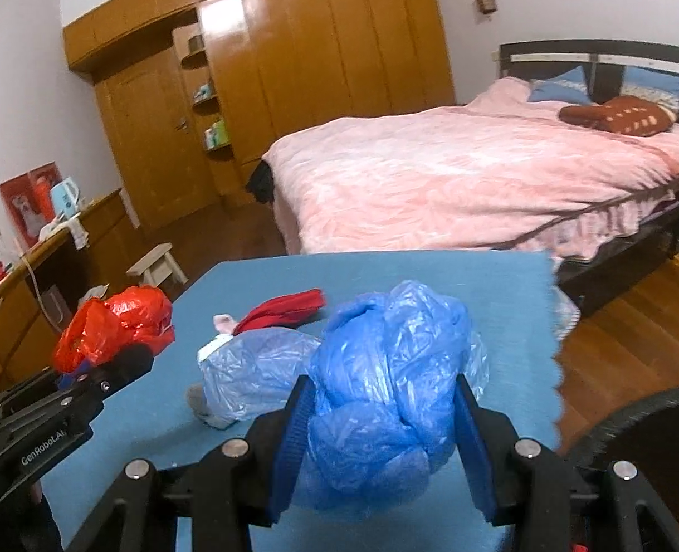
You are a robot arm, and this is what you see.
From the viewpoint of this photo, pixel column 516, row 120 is 51.6 inches away.
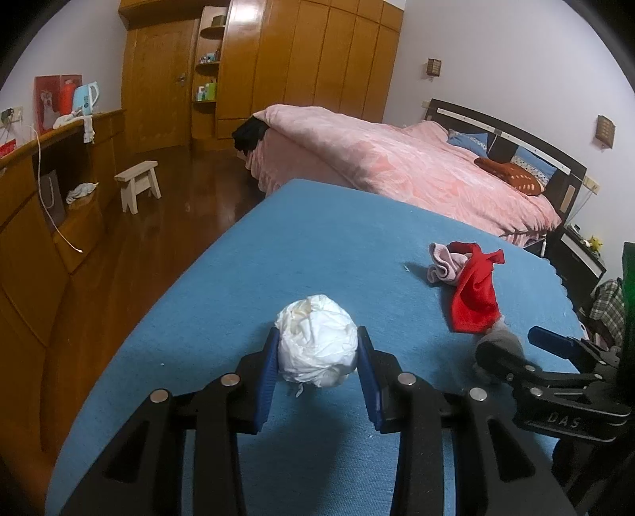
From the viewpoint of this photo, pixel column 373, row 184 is 20.1 inches away.
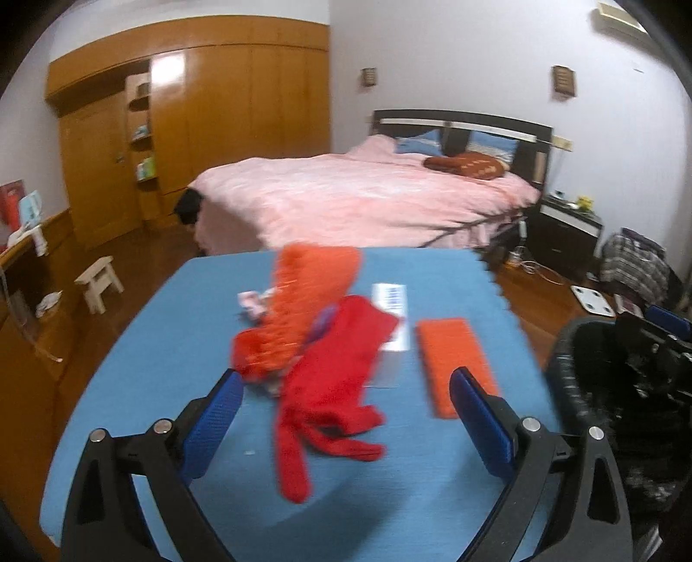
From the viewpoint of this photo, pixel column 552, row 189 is 57.6 inches away.
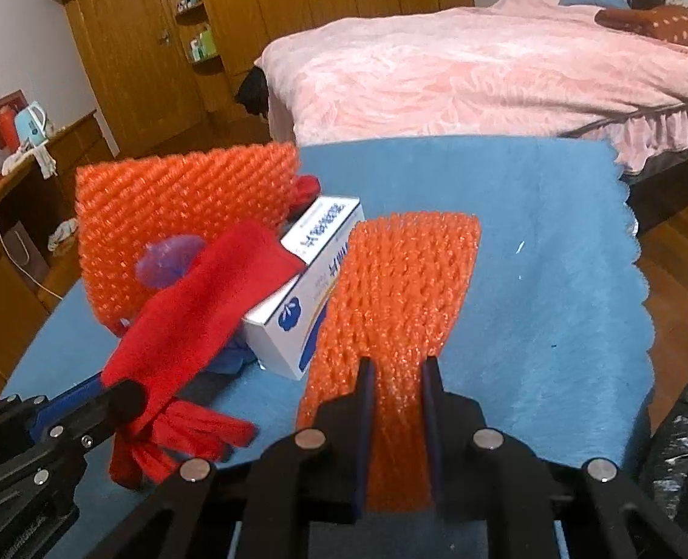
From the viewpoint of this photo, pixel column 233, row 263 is 7.6 inches away.
